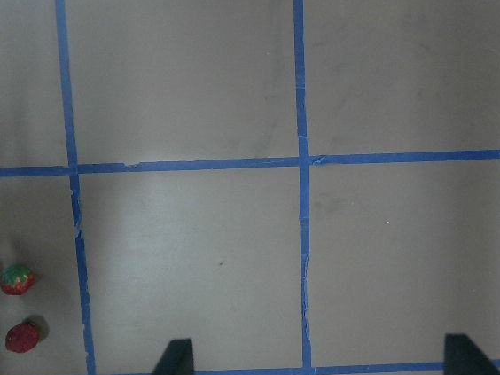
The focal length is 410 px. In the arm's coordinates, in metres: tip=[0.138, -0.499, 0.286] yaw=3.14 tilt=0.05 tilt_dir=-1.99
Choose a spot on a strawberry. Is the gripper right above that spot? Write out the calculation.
Strawberry: pixel (19, 278)
Where the gripper would land: (293, 236)
Gap right in the image ≈ -0.289 m
Gap up in the image ≈ -0.035 m
Image right, in the arm's axes = (cos(yaw), sin(yaw)) = (cos(3.14), sin(3.14)) = (-1.000, 0.002)
Image up, in the arm's axes = (-sin(yaw), cos(yaw)) = (-0.002, -1.000)
Move = gap right × image right + gap up × image up = -0.289 × (-1.000, 0.002) + (-0.035) × (-0.002, -1.000) = (0.289, 0.034) m
New position = tip + move = (0.138, -0.499) + (0.289, 0.034) = (0.427, -0.465) m
Length of the move = √(0.289² + 0.034²) = 0.291 m
Lined up (within 0.02 m)? 0.291 ≥ 0.02, so no
